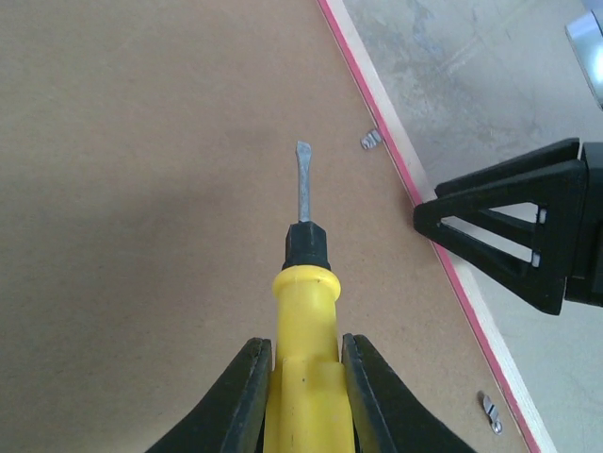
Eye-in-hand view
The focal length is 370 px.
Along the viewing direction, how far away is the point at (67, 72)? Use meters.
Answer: 0.153
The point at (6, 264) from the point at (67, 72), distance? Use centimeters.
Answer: 8.3
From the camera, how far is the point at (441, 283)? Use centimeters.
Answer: 22.1
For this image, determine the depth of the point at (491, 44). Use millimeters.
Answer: 359
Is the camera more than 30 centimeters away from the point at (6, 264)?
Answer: no
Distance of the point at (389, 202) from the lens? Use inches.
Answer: 8.6
